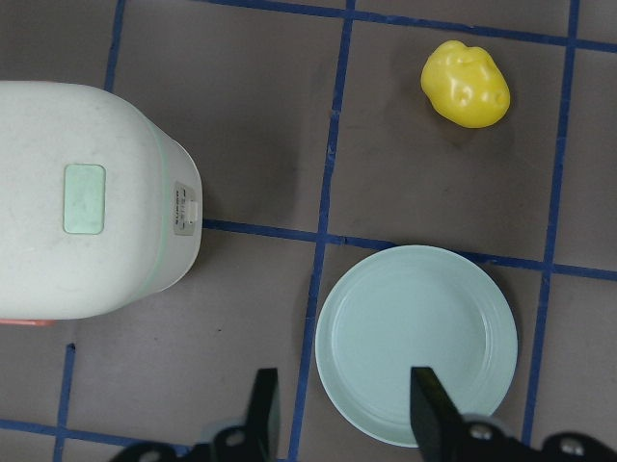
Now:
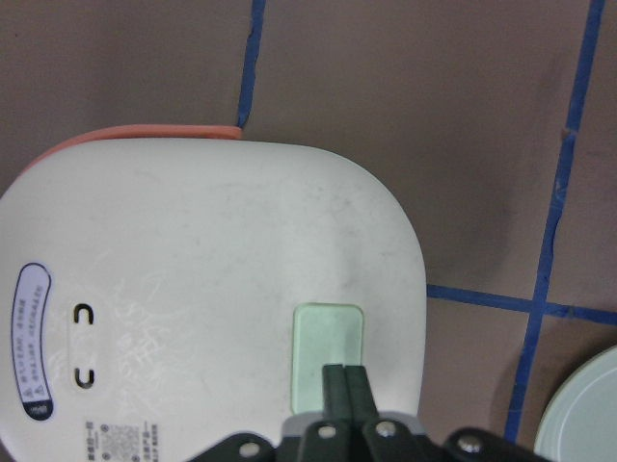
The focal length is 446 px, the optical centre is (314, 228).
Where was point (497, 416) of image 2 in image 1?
[298, 323]
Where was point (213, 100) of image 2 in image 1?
hidden
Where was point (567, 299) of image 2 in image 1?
[341, 231]
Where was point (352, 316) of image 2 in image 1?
[97, 170]
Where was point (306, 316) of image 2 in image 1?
[69, 170]
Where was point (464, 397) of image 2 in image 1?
[272, 309]
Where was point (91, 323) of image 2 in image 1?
out of view
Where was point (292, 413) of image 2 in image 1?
[63, 229]
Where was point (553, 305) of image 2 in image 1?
[332, 236]
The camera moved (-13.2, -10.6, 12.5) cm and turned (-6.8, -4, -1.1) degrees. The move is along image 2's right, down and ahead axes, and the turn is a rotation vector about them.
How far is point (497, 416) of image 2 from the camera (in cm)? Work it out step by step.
Same point in image 1: (298, 323)
Lens distortion: small
Without the rotation = (298, 323) rotated by (6.8, 4, 1.1) degrees = (328, 269)
Parallax in x = 328 - 497 = -169 px
Pixels from centre = 328 - 314 = 14 px
Depth = (focal length · move right - pixels from centre · move ahead) / parallax = (446 · (-13.2) - 14 · 12.5) / (-169) = (-5887.2 - 175) / (-169) = -6062.2 / (-169) = 35.9 cm
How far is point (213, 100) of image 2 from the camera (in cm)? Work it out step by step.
Same point in image 1: hidden, so can't triangulate
Depth by eye ≈ 34.7 cm
